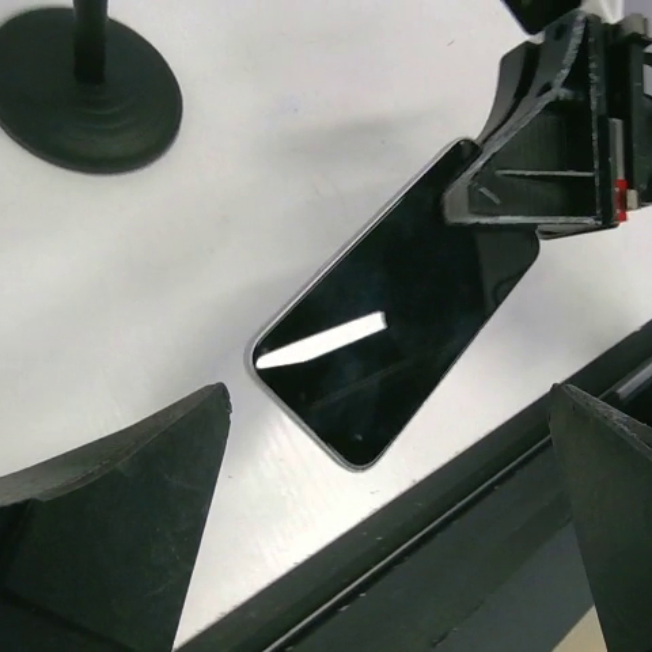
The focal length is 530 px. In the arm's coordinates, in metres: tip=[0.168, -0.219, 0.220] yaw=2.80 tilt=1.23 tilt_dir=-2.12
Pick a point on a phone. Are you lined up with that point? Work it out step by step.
Phone: at (368, 340)
Spot straight below the gripper: (315, 418)
Offset right in the picture ≈ 0.018 m
Offset up in the picture ≈ 0.031 m
Picture right, in the arm's axes = (cos(yaw), sin(yaw)) = (cos(2.80), sin(2.80)) = (-0.942, 0.335)
Picture up, in the arm's axes = (-sin(yaw), cos(yaw)) = (-0.335, -0.942)
Move = offset right × picture right + offset up × picture up = 0.018 × (-0.942, 0.335) + 0.031 × (-0.335, -0.942) = (-0.027, -0.023) m
Goal = tip + move = (0.168, -0.219) + (-0.027, -0.023) = (0.141, -0.242) m
Distance to move = √((-0.027)² + (-0.023)²) = 0.035 m
Lined up (within 0.02 m)? 0.035 ≥ 0.02, so no
